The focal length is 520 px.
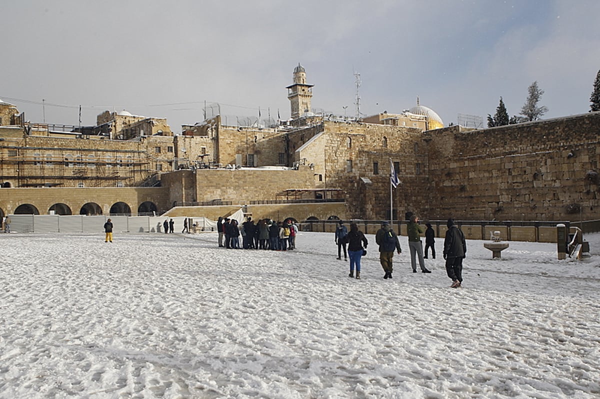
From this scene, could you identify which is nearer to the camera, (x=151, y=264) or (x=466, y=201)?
(x=151, y=264)

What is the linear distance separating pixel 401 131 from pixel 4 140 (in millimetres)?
30275

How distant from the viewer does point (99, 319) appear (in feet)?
23.3

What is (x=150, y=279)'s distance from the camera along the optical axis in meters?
10.7

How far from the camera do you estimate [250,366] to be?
5102 mm

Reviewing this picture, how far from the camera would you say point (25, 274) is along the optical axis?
449 inches

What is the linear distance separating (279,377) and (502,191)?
3400cm

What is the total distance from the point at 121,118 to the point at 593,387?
50.8 meters

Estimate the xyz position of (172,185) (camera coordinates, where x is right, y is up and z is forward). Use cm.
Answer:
(-929, 106, 3828)

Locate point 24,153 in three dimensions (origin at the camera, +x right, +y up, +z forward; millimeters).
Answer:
(-20665, 3447, 39312)

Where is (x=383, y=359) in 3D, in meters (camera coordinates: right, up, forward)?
(0.84, -1.61, 5.27)

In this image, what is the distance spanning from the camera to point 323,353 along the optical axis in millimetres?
5484

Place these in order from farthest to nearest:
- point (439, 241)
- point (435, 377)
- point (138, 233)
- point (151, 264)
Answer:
point (138, 233) → point (439, 241) → point (151, 264) → point (435, 377)

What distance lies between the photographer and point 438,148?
41562 mm

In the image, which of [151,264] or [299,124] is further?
[299,124]

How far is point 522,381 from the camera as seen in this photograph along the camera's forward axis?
463 centimetres

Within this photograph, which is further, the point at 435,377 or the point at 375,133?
the point at 375,133

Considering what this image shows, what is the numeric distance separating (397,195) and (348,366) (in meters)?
37.4

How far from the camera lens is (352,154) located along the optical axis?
40.8m

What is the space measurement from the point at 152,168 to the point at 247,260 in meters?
31.1

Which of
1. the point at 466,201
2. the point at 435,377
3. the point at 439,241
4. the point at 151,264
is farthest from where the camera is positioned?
the point at 466,201

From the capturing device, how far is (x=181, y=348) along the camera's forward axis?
572 centimetres

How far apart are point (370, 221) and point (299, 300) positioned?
702 inches
